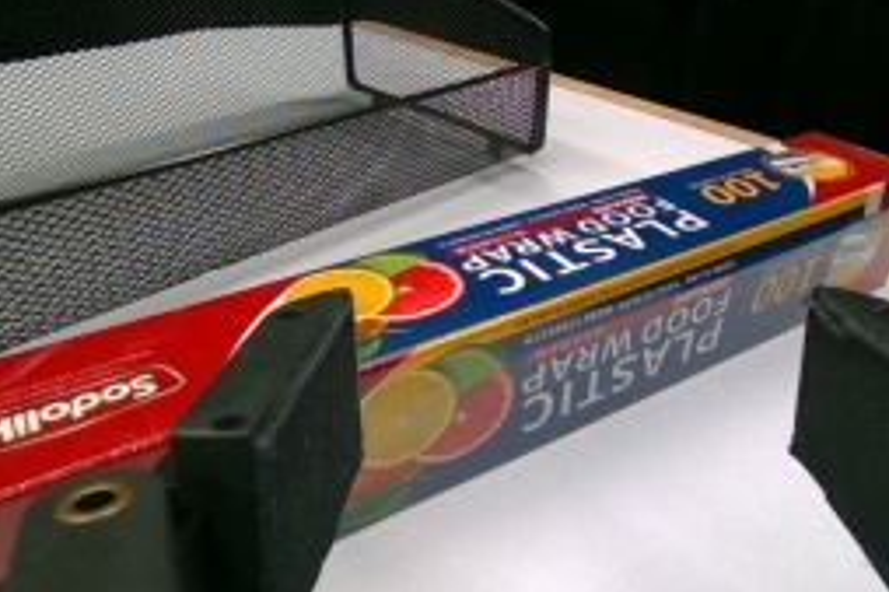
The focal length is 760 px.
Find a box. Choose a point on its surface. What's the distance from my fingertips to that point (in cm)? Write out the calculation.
Where the fingertips would meet: pixel (573, 331), depth ≈ 11.2 cm
Box: pixel (544, 313), depth ≈ 21.4 cm
Ahead = object depth - fingertip depth = 21.4 - 11.2 = 10.2 cm
Right of the fingertips ≈ 0.0 cm
Down from the fingertips ≈ 0.1 cm
Straight-line distance = √(ahead² + right² + down²) = √(10.2² + 0.0² + 0.1²) = 10.2 cm
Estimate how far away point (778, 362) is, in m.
0.28
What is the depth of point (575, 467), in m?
0.23
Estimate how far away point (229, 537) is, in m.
0.07
